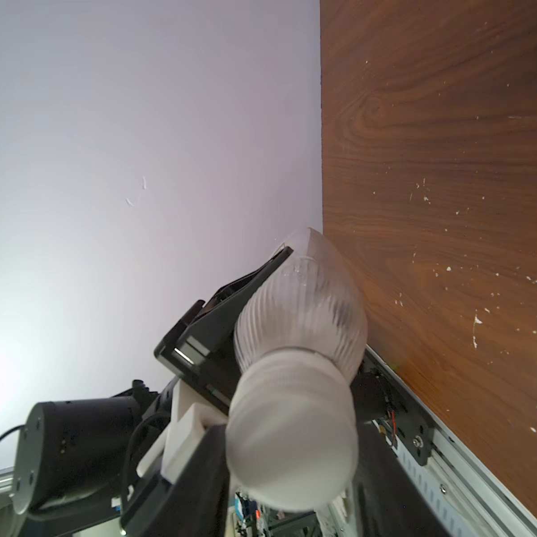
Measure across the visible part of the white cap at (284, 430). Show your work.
True span: about 3.6 cm
Opposite edges: (226, 435), (355, 425)
Span in the image = sqrt((355 - 226)^2 + (435 - 425)^2) = 129 px
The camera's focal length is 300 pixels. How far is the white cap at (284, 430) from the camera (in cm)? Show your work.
Depth = focal length * true span / span in the image = 300 * 3.6 / 129 = 8.4 cm
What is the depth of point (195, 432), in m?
0.121
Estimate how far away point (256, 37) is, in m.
0.522
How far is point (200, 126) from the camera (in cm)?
53.5
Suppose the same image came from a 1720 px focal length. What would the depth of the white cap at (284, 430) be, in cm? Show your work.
Depth = focal length * true span / span in the image = 1720 * 3.6 / 129 = 48.0 cm
